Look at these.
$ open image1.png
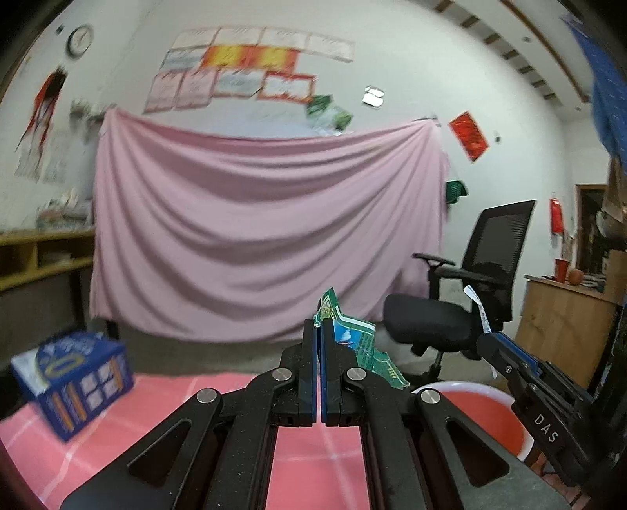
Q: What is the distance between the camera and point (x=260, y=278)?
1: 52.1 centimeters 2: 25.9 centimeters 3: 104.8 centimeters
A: 3
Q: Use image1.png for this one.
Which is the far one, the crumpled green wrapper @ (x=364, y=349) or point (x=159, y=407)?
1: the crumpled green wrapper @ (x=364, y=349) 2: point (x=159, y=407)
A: 2
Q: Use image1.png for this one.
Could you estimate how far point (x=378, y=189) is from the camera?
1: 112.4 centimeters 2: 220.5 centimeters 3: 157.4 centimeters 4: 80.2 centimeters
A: 1
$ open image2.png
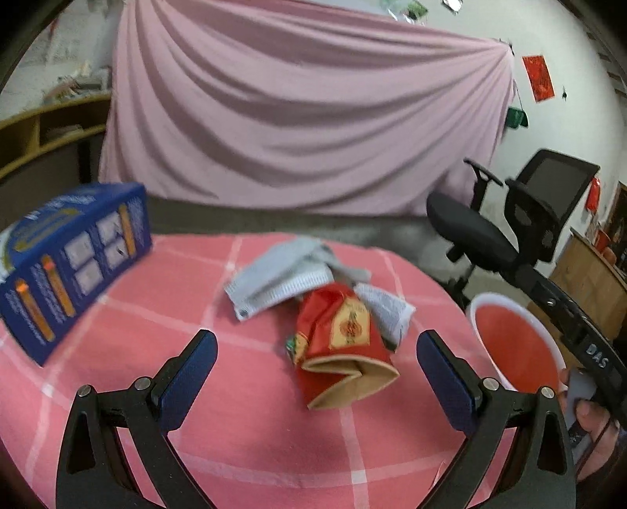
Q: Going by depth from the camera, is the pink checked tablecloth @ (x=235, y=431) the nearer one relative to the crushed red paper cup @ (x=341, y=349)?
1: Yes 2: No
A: 1
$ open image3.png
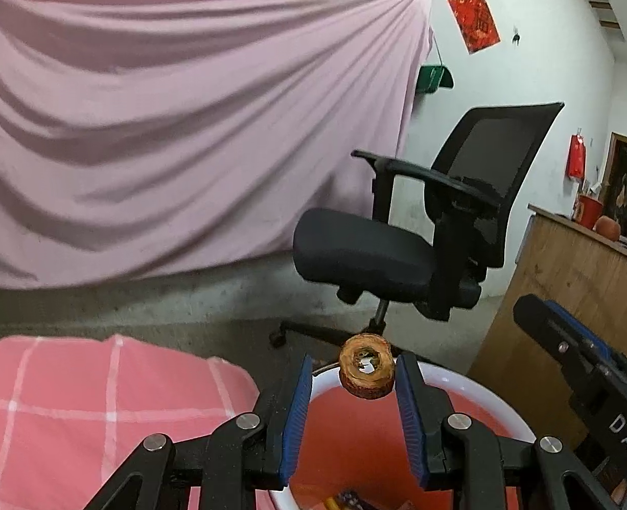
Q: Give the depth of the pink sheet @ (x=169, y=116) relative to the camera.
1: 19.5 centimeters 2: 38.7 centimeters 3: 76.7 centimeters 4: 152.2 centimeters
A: 3
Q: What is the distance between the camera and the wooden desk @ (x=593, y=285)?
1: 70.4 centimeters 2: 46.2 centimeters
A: 2
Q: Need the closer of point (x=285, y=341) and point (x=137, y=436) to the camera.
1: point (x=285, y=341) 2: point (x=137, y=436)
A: 2
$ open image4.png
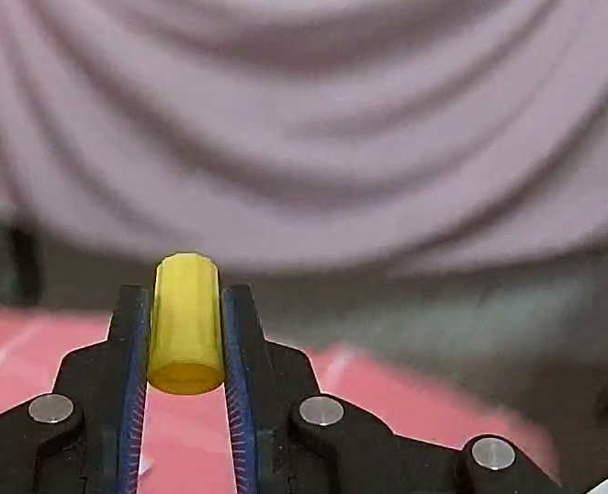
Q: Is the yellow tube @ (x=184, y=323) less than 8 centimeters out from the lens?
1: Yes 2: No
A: 2
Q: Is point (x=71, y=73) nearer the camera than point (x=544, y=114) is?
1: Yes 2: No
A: 2
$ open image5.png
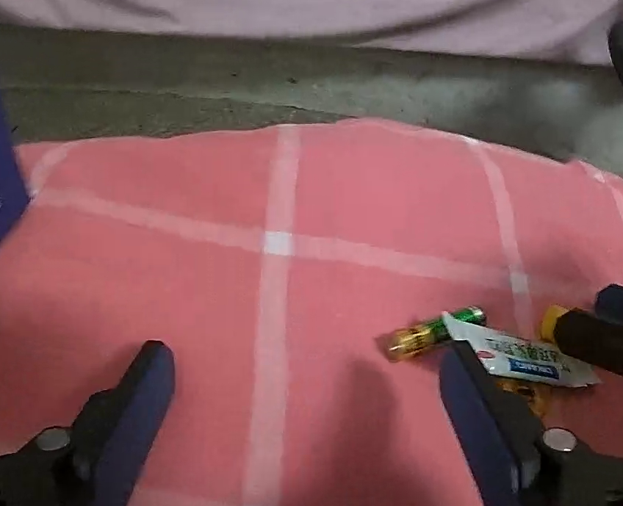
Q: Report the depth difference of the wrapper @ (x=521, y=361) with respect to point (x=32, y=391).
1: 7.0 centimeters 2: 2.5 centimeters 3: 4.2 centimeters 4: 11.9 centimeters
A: 3
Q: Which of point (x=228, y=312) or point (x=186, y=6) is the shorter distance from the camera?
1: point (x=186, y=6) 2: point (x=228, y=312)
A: 2
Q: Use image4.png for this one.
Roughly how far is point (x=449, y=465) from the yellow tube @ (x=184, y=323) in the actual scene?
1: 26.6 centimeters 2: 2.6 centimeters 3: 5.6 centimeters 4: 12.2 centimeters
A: 3
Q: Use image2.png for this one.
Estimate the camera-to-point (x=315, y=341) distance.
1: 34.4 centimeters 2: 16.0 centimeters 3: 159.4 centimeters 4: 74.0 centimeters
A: 2
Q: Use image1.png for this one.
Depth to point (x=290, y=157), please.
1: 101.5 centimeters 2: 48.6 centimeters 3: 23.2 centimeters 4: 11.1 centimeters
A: 1
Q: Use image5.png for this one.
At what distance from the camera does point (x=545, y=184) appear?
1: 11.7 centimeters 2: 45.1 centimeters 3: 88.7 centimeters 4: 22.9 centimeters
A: 4
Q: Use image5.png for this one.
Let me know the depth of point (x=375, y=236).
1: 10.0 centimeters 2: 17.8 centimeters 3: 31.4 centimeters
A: 2
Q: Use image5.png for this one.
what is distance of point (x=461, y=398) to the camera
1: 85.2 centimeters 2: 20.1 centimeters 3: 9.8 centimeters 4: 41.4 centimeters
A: 3
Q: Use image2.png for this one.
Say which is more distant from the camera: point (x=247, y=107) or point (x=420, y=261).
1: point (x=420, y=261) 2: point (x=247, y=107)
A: 1
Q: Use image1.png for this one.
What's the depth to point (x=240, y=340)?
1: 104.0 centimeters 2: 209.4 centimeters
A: 1
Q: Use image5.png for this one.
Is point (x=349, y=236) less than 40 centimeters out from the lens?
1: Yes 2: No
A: 1
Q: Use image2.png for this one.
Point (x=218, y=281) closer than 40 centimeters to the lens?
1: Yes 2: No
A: 1
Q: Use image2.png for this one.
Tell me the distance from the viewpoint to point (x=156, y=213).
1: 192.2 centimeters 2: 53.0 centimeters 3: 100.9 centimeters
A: 3
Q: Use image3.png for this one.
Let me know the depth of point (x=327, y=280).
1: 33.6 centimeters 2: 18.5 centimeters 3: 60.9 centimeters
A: 3
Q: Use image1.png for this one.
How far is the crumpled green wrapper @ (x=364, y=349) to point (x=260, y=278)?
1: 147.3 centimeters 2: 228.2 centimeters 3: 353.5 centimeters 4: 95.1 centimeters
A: 4
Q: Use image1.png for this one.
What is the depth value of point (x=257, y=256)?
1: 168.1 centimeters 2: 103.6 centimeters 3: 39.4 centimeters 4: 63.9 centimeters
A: 2
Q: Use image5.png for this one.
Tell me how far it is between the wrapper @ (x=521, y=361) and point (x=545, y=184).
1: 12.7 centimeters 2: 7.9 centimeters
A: 1
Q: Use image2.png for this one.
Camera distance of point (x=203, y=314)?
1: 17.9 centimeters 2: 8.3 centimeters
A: 1
